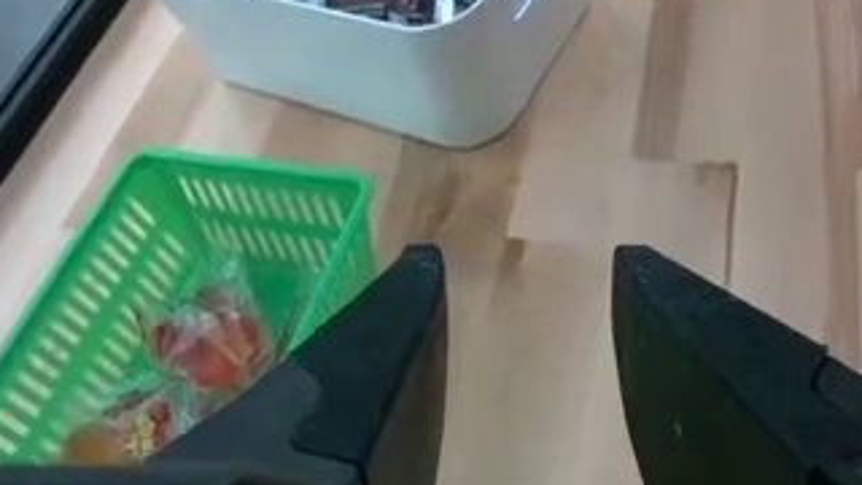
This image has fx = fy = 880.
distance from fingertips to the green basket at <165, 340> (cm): 24.5
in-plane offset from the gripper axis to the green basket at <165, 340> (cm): 11.6 left and 12.6 down
